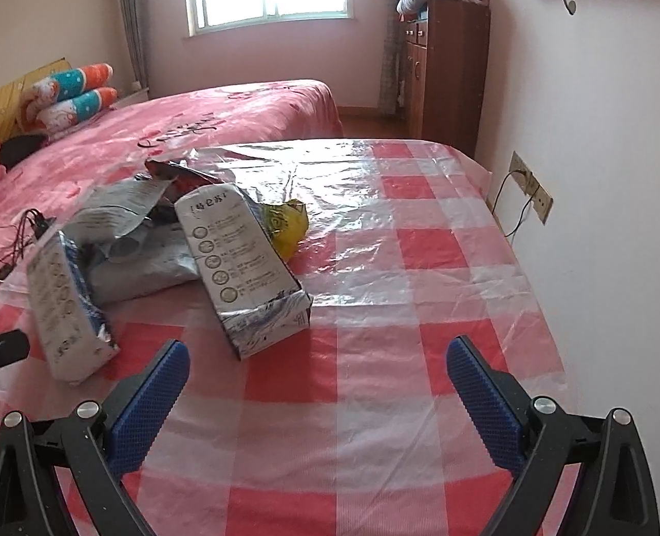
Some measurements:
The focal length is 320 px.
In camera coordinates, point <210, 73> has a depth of 2.282 m.
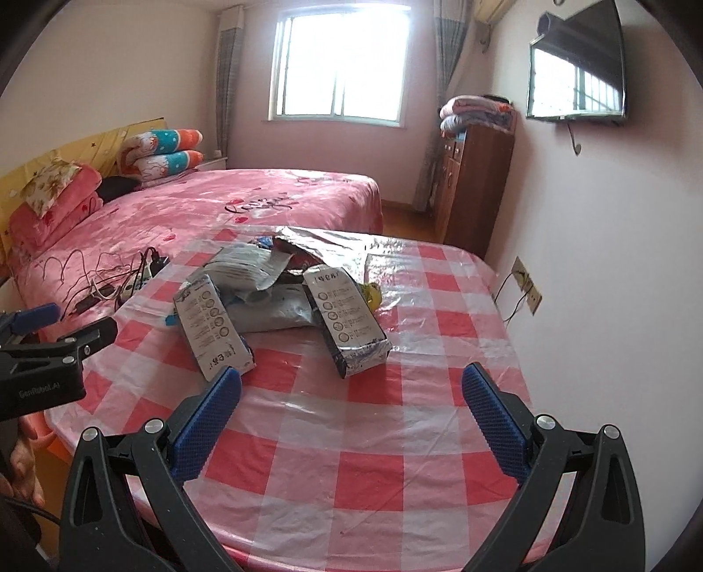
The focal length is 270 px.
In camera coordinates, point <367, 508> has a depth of 0.168 m.
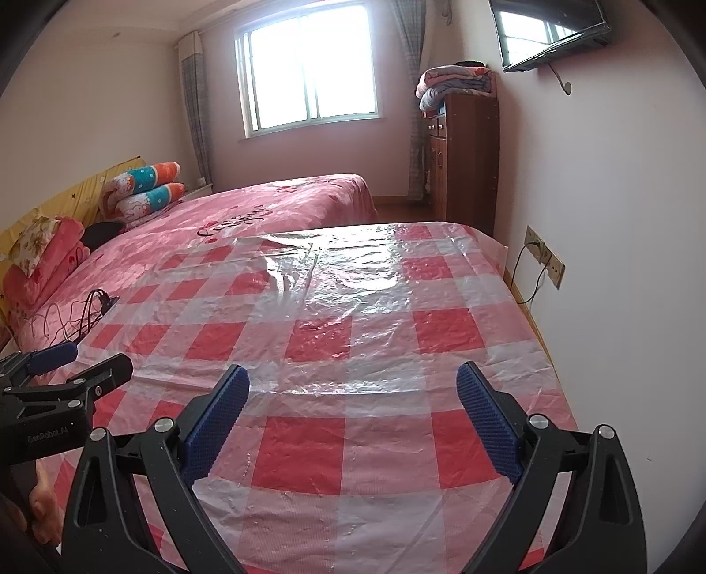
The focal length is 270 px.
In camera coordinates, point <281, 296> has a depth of 0.309 m.
